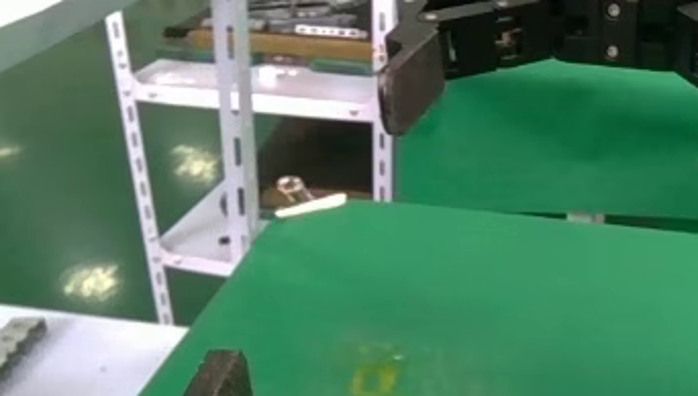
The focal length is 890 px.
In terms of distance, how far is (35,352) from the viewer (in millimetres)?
899

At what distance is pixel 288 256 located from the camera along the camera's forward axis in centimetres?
82.2

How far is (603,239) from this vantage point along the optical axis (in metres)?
0.835

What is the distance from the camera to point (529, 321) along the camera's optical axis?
716 mm

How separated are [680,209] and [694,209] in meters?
0.023

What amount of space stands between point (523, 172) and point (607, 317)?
28.51 inches

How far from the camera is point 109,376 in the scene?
2.815 ft

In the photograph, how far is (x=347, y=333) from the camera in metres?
0.708

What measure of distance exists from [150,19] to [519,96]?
2.959 meters

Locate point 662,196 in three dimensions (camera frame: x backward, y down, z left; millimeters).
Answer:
(-1403, -4, -509)

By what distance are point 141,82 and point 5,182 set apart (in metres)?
1.574

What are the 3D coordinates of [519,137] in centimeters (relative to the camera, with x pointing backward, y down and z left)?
(-139.9, -9.4, -27.1)

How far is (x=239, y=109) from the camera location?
0.817m

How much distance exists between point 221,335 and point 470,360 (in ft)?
0.647

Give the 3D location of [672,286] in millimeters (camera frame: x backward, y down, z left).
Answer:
(-757, 77, -287)

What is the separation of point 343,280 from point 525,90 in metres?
0.686

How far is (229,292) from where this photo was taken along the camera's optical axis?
76.7cm

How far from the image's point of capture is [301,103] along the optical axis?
1535mm
